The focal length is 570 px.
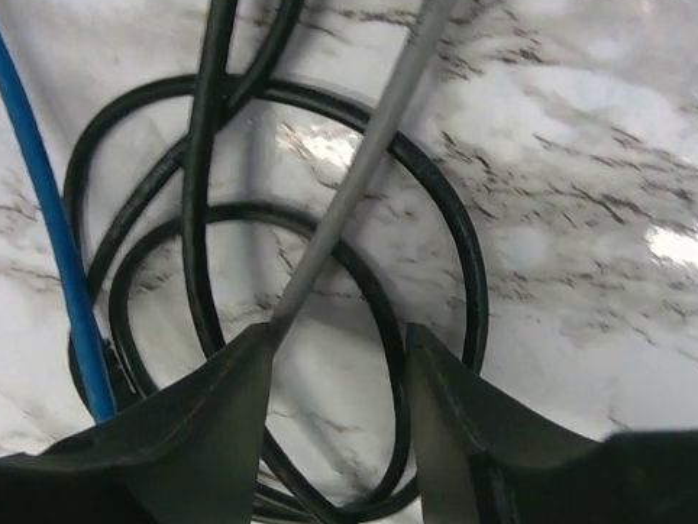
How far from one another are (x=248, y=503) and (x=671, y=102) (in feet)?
0.377

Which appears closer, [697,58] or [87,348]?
[697,58]

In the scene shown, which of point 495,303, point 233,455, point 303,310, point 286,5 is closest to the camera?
point 233,455

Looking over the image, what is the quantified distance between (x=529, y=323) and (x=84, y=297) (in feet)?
0.401

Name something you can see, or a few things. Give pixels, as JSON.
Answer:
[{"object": "grey cable", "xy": [356, 186]}]

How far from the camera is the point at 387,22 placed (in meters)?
0.123

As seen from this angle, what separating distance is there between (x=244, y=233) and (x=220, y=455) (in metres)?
0.079

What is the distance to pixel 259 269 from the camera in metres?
0.162

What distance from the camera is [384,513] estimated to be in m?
0.183

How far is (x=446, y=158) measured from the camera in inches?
5.15

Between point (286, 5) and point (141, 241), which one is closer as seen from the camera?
point (286, 5)

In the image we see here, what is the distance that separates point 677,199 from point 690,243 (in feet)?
0.035

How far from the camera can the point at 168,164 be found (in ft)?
0.501

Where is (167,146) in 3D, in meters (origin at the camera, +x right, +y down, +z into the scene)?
(-0.049, -0.031, 0.155)

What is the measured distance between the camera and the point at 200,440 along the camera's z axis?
8.0 cm

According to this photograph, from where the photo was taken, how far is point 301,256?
0.509ft

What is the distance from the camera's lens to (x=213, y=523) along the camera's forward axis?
84 mm

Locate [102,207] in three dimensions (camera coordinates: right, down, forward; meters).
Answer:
(-0.074, -0.016, 0.172)
